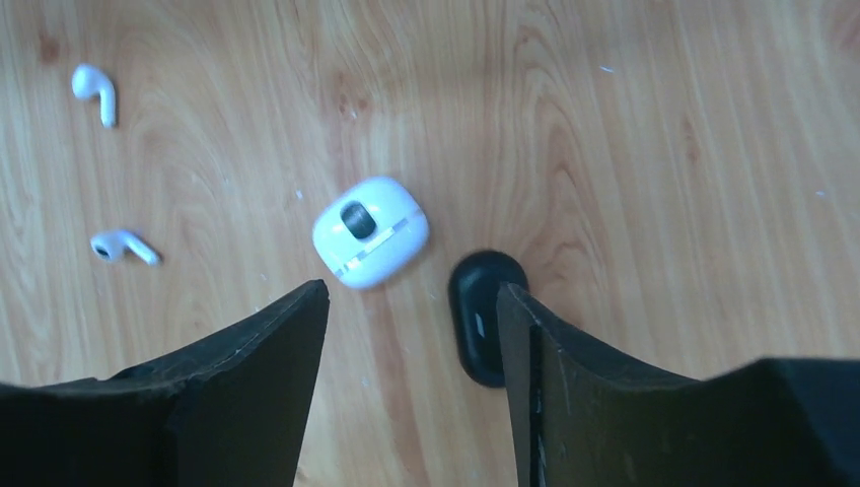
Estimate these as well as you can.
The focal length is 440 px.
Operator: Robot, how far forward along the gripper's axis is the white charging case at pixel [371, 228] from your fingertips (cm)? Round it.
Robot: roughly 5 cm
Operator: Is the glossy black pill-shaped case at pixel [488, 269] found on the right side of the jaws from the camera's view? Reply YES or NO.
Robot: YES
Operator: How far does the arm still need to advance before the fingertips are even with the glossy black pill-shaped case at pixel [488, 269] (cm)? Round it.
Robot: roughly 4 cm
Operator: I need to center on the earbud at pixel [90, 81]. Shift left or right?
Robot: left
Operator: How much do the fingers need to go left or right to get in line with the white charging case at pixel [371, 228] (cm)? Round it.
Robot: left 2 cm
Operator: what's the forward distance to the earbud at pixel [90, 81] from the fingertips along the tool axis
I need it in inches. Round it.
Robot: roughly 5 in
